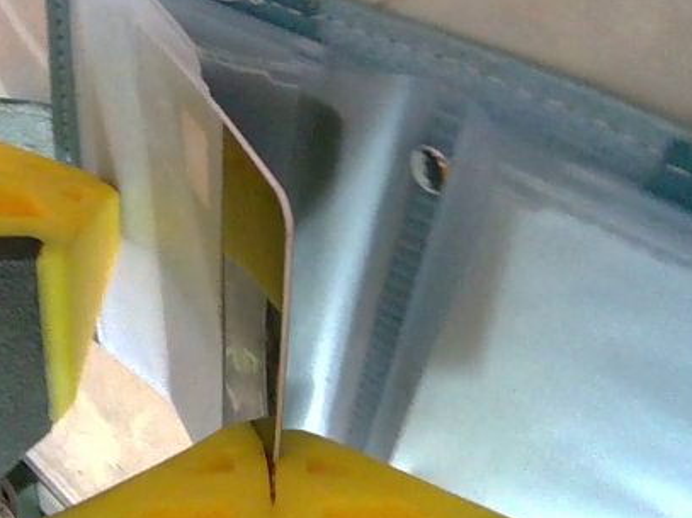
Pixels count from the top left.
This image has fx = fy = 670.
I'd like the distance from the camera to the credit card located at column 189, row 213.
I'd say 10.9 cm.
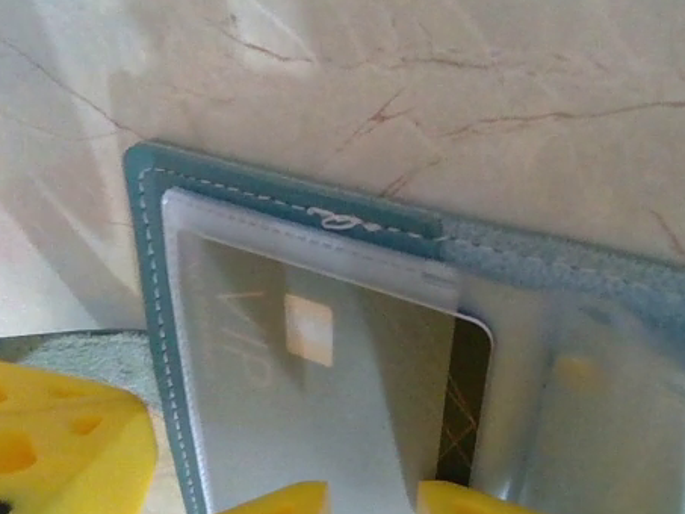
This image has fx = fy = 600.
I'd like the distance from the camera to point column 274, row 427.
I'd say 10.9 cm.
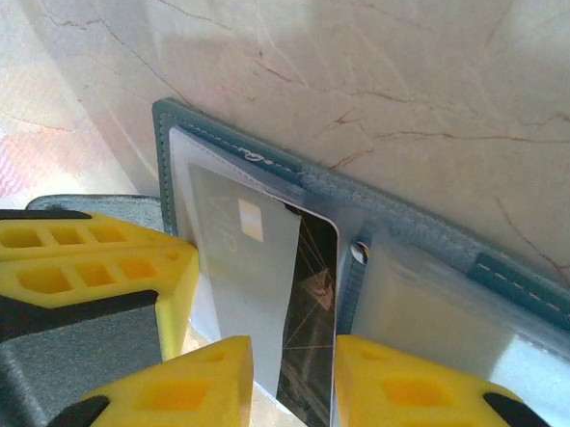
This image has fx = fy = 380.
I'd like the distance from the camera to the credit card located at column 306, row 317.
I'd say 10.4 cm.
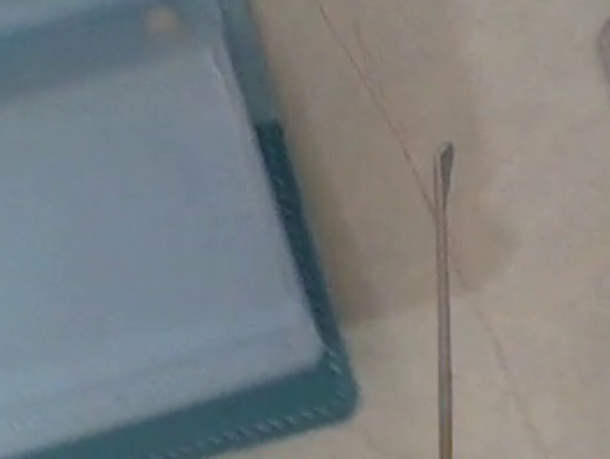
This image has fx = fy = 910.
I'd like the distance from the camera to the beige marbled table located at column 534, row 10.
I'd say 17.3 cm.
